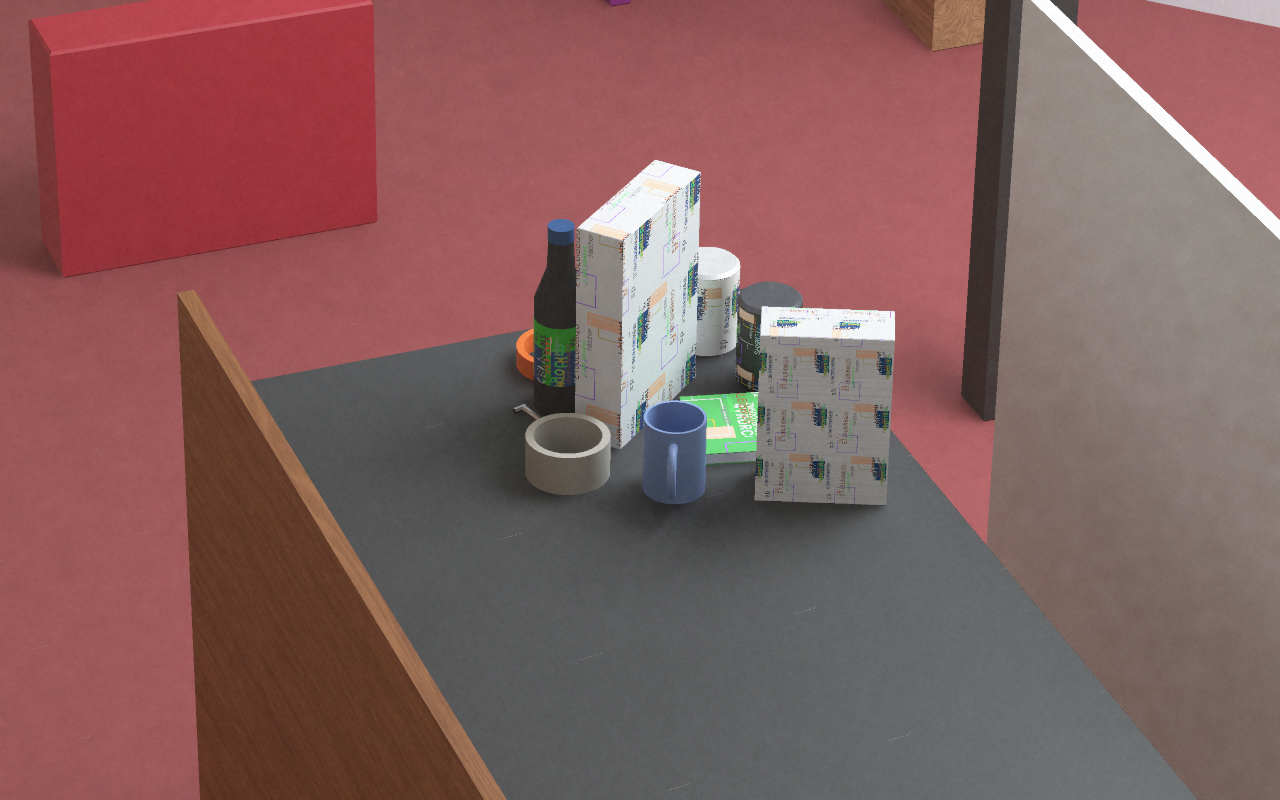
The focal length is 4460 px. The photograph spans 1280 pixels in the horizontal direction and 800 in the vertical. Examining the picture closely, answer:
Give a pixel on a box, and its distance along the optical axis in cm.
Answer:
(637, 299), 490.2 cm

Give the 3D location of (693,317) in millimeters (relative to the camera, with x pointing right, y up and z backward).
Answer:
(61, 94, -5053)

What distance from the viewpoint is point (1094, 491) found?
5.30 m

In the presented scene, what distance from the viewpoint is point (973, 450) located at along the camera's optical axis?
6.43 m

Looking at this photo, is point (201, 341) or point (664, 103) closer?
point (201, 341)

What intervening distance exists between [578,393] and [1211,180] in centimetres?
73.7

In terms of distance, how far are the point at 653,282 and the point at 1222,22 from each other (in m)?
2.90

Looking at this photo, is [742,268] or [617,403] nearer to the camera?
[617,403]

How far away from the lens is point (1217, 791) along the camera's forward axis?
5.13 m

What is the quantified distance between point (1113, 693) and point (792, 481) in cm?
68.4

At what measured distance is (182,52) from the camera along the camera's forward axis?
668.8 centimetres

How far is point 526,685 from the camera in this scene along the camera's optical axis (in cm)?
458.0

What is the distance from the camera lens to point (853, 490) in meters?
4.87

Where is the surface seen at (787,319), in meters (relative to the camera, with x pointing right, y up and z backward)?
(0.159, 0.087, -4.802)

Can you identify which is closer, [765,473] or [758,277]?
[765,473]

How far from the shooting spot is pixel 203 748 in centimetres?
530.1

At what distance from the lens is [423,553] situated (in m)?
4.79

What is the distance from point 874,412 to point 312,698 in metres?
0.68
